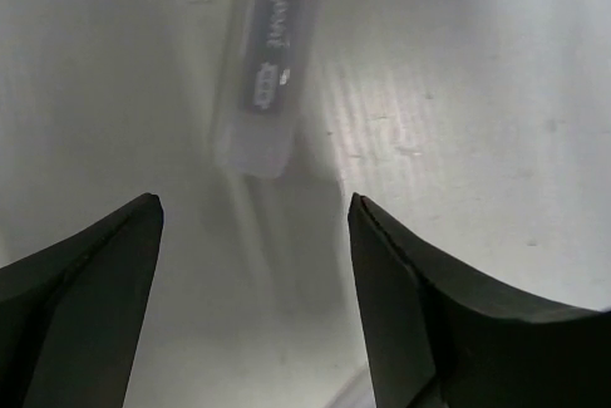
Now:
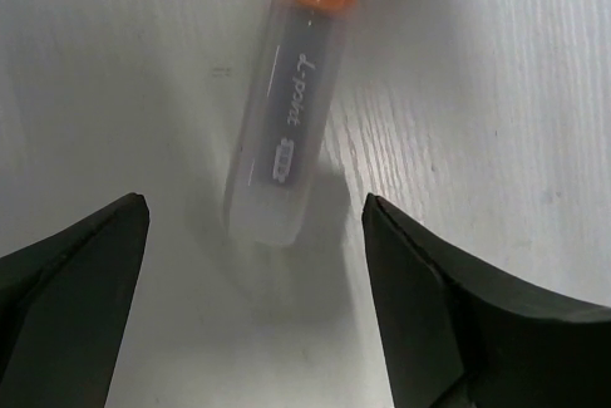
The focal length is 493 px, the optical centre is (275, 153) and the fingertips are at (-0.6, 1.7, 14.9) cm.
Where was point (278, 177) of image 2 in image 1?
[260, 103]
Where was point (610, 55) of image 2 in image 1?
out of view
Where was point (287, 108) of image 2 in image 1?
[267, 30]
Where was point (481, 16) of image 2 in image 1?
out of view
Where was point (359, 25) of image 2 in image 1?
out of view
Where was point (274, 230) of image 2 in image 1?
[260, 160]
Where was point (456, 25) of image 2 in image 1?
out of view
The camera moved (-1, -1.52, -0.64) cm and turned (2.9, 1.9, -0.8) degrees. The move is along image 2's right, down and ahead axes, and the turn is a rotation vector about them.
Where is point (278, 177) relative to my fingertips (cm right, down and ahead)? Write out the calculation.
Match in image 1: (260, 103)
Lens distortion: small
With the camera's turn undone = (260, 103) rotated by (-2.9, -1.9, 0.8) degrees = (244, 128)
Disparity in y = 128 − 177 = -49 px
Pixels from centre = 128 − 153 = -25 px
Depth = (focal length × move down − pixels from centre × move ahead) ÷ disparity = (493 × (-1.52) − (-25) × (-0.64)) ÷ (-49) = (-749.36 − 16) ÷ (-49) = -765.36 ÷ (-49) = 15.6 cm
Right of the camera = (x − centre x) × depth ÷ focal length = (278 − 275) × 15.6 ÷ 493 = 0.1 cm
Down from the camera = (y − centre y) × depth ÷ focal length = (177 − 153) × 15.6 ÷ 493 = 0.8 cm
From the fingertips = (right, down, depth) − fingertips = (0.1, 0.8, 15.6) − (-0.6, 1.7, 14.9) = (0.7, -0.9, 0.7) cm
Would the fingertips close on that exact spot? maybe
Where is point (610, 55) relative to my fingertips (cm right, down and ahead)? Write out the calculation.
Match in image 1: out of view, so can't triangulate
Estimated depth ≈ 16.6 cm
Right of the camera ≈ 11.5 cm
Down from the camera ≈ -3.3 cm
From the fingertips = (right, down, depth) − fingertips = (11.5, -3.3, 16.6) − (-0.6, 1.7, 14.9) = (12.1, -5.0, 1.7) cm
Would the fingertips close on that exact spot? no
